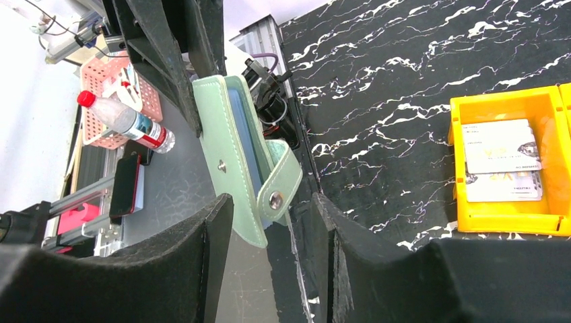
Which of these two is further from the camera: the surface at (144, 77), the surface at (11, 157)? Answer: the surface at (11, 157)
Out of the surface at (252, 91) and the surface at (114, 218), which is closer in? Answer: the surface at (252, 91)
The surface at (511, 31) or the surface at (88, 153): which one is nearer the camera? Answer: the surface at (511, 31)
Report the point-to-point distance between the surface at (511, 31) and the surface at (473, 14). A rough figure will do. Answer: 7 cm
does the camera sit more than 70 cm from the surface at (473, 14)
Return a boolean. Answer: false
How much distance lies between the surface at (114, 218) and the surface at (144, 77), point to point? A rough figure will do. Answer: 63 cm
